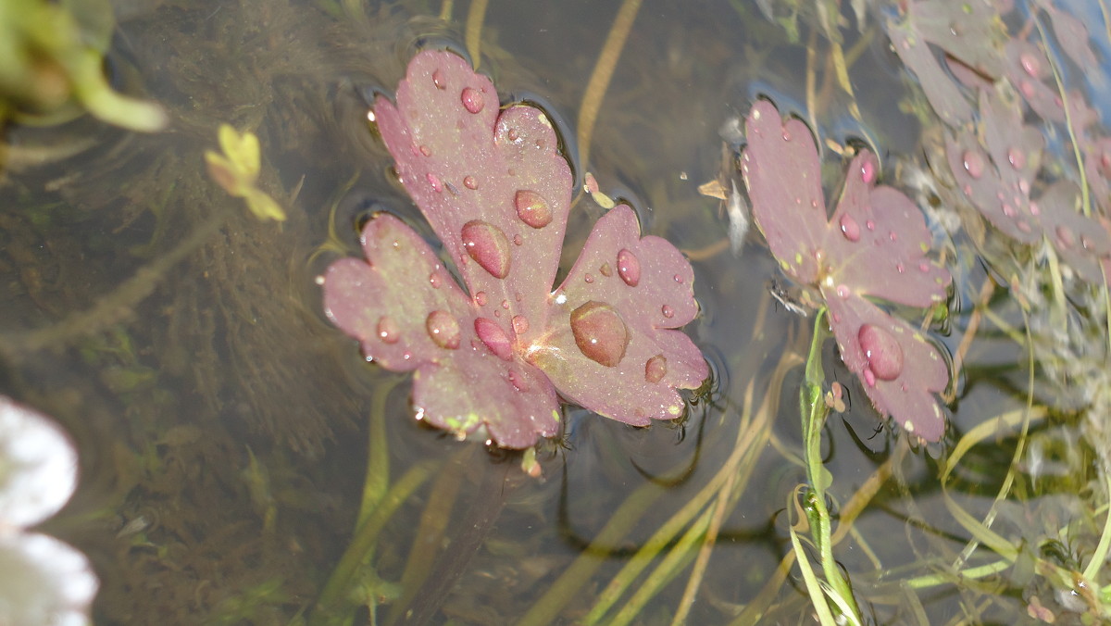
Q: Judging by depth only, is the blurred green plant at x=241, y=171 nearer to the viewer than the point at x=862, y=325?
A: Yep.
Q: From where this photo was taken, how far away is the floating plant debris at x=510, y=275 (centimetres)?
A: 7.9 centimetres.
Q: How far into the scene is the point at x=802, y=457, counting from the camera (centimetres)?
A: 9.1 centimetres.
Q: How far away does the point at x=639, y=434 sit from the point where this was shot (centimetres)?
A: 8.3 centimetres.
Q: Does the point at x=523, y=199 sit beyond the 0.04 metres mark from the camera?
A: Yep.
